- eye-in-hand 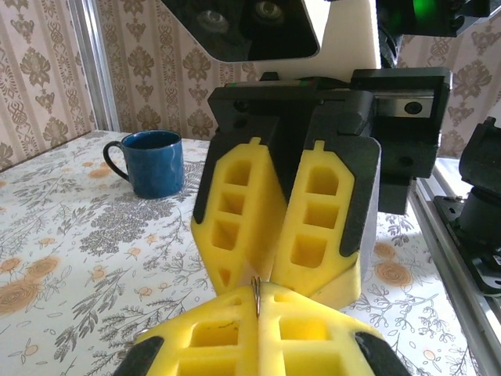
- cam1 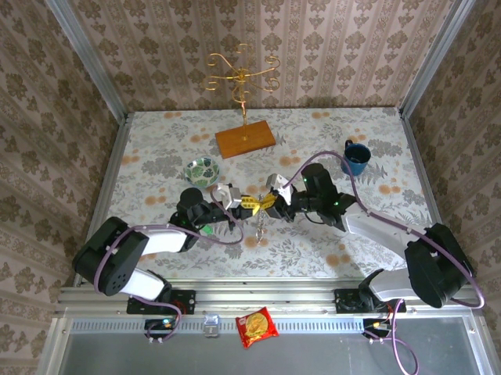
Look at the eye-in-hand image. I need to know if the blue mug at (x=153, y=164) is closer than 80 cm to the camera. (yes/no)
yes
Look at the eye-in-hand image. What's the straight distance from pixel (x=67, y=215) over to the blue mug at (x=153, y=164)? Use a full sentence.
The vector from pixel (x=67, y=215) to the blue mug at (x=153, y=164) has a length of 14.1 cm.
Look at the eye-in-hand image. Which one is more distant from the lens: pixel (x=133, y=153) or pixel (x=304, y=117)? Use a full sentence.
Between pixel (x=133, y=153) and pixel (x=304, y=117), the more distant from the lens is pixel (x=133, y=153).
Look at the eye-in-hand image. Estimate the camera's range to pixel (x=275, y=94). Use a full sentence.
The photo places pixel (x=275, y=94) at a depth of 12.5 cm.
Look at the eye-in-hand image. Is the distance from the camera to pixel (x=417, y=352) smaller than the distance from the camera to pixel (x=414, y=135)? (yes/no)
no
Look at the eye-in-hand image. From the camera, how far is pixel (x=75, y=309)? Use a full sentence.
From the lens, pixel (x=75, y=309) is about 29.0 cm away.
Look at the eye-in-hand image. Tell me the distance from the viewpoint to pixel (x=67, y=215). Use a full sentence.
The distance from the camera to pixel (x=67, y=215) comes out to 42.8 cm.
